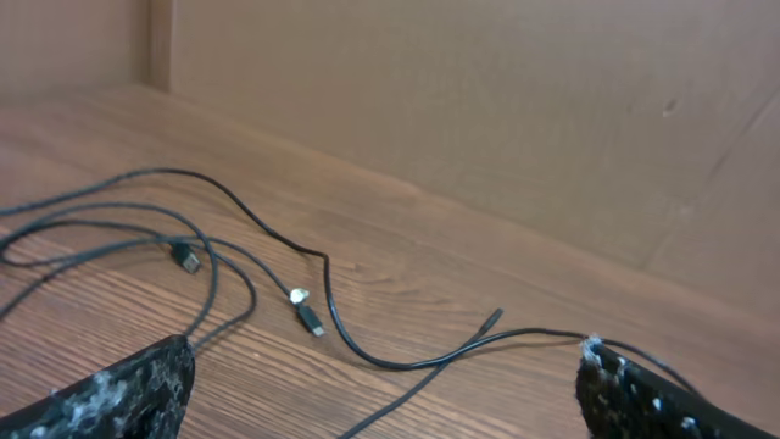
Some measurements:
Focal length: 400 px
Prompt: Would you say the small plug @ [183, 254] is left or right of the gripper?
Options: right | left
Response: left

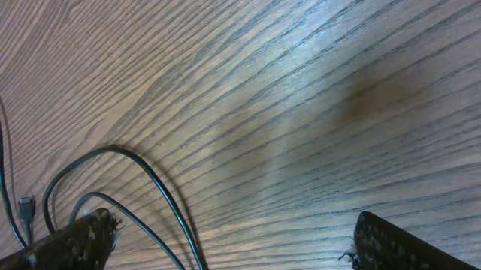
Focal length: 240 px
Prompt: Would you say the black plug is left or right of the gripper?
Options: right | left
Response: left

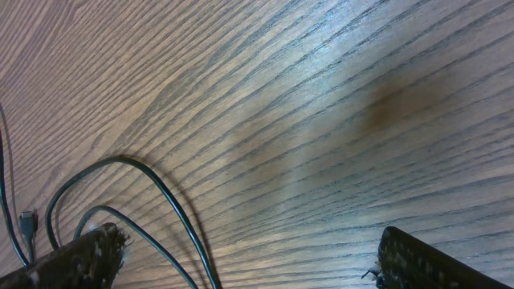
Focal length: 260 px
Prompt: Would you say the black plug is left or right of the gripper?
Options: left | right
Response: left

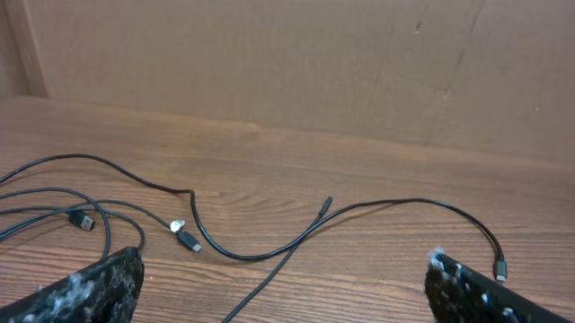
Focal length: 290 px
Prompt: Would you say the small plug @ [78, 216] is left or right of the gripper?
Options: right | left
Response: left

